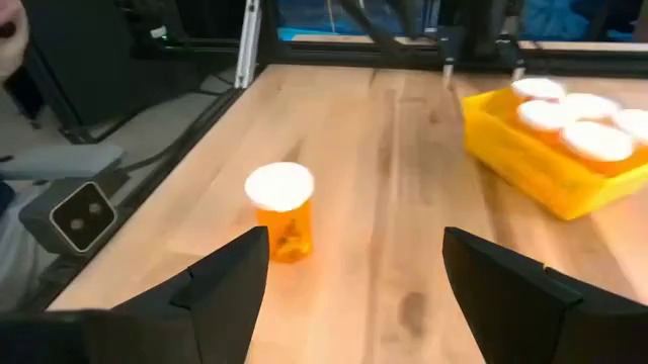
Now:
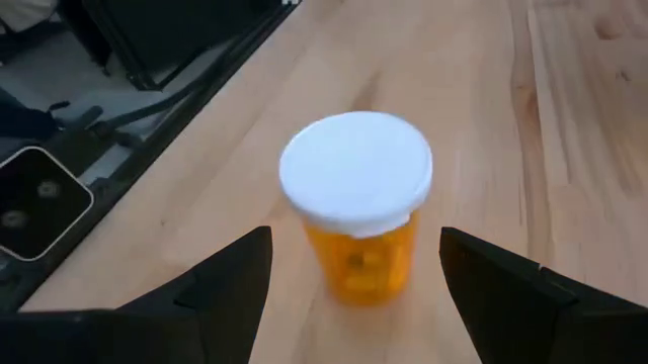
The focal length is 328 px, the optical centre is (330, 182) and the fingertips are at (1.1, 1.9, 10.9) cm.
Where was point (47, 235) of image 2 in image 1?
[90, 237]
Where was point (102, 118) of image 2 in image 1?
[121, 166]
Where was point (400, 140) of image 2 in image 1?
[301, 177]
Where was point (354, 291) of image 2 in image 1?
[282, 253]
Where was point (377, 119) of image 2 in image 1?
[292, 166]
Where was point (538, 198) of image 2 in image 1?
[381, 209]
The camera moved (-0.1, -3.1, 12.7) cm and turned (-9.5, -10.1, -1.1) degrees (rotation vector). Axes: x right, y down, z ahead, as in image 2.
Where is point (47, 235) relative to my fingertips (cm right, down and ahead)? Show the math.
In image 1: (90, 237)
Lens distortion: small
With the camera's turn undone = (90, 237) rotated by (9.5, 10.1, 1.1) degrees = (171, 176)
Disparity in x = 171 − 47 = 124 px
Pixels from centre = 171 − 330 = -159 px
Depth = (focal length × move right − pixels from centre × move ahead) / disparity = (328 × (-0.1) − (-159) × 12.7) / 124 = (-32.8 − (-2019.3)) / 124 = 1986.5 / 124 = 16.0 cm
Right of the camera ≈ -14.1 cm
Down from the camera ≈ 2.6 cm
Offset = (right, down, depth) − fingertips = (-14.1, 2.6, 16.0) − (1.1, 1.9, 10.9) = (-15.2, 0.7, 5.1) cm
Would closing now pinch that exact spot? no
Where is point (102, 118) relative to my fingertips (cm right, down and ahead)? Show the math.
In image 1: (121, 166)
Lens distortion: small
With the camera's turn undone = (121, 166) rotated by (9.5, 10.1, 1.1) degrees = (192, 111)
Disparity in x = 192 − 102 = 90 px
Pixels from centre = 192 − 330 = -138 px
Depth = (focal length × move right − pixels from centre × move ahead) / disparity = (328 × (-0.1) − (-138) × 12.7) / 90 = (-32.8 − (-1752.6)) / 90 = 1719.8 / 90 = 19.1 cm
Right of the camera ≈ -13.5 cm
Down from the camera ≈ -3.8 cm
Offset = (right, down, depth) − fingertips = (-13.5, -3.8, 19.1) − (1.1, 1.9, 10.9) = (-14.6, -5.7, 8.2) cm
Would closing now pinch that exact spot? no
